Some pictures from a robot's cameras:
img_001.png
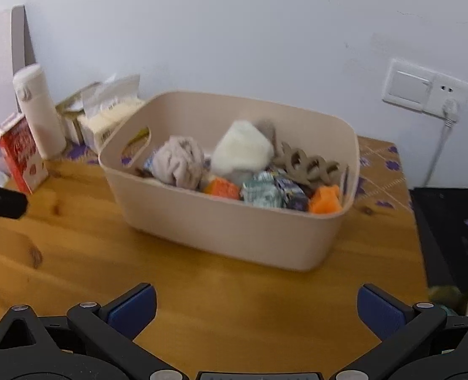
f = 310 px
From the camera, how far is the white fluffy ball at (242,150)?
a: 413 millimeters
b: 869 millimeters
a

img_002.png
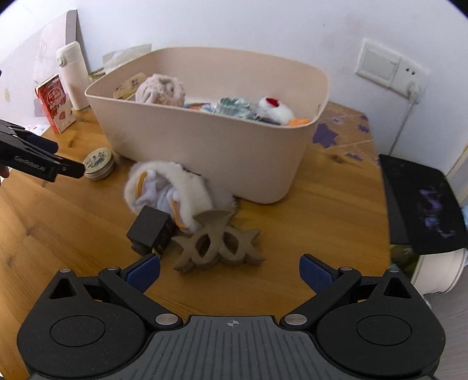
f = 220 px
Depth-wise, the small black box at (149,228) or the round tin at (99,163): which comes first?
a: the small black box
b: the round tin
a

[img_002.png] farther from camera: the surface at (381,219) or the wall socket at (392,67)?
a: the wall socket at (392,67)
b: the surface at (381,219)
a

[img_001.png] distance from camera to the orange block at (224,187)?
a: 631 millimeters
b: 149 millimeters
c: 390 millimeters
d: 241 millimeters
c

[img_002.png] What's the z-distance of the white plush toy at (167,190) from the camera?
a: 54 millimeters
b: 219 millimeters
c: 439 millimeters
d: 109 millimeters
b

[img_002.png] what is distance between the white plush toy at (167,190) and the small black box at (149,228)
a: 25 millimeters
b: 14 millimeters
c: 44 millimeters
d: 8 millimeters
c

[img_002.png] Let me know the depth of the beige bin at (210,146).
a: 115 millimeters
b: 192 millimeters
b

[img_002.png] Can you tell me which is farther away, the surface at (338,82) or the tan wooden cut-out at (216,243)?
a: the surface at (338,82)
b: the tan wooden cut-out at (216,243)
a

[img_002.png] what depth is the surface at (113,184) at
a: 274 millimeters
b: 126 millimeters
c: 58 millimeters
a

